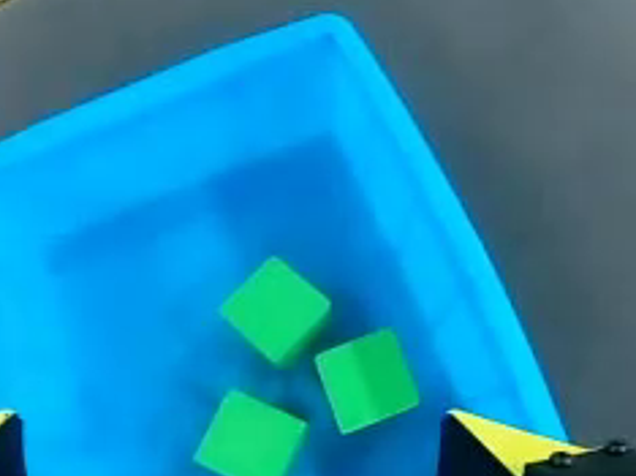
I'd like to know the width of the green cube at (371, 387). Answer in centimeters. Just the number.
2.9
